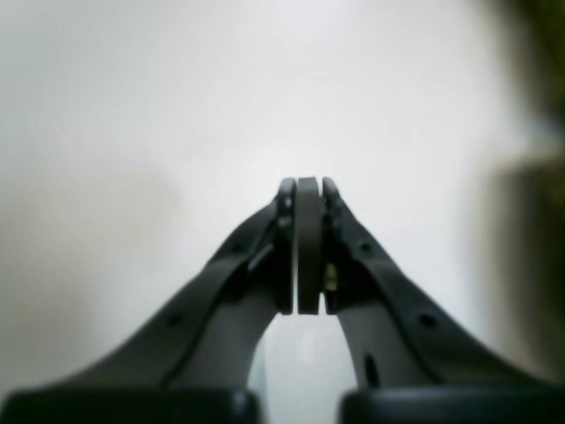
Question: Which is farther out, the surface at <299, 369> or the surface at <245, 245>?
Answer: the surface at <299, 369>

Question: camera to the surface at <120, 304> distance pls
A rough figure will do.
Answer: roughly 0.14 m

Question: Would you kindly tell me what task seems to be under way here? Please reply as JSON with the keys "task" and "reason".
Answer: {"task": "unclear", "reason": "The view is blurry and no object can be clearly seen being handled."}

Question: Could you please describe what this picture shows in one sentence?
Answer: A black two-fingered gripper, with its fingers close together, reaches over a pale, blurry surface, with a dark brownish-green shape along the right edge.

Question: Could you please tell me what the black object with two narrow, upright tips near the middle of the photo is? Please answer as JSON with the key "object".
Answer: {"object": "gripper"}

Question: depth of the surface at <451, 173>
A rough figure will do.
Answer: roughly 0.18 m

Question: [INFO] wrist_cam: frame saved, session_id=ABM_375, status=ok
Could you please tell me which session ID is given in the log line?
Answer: ABM_375

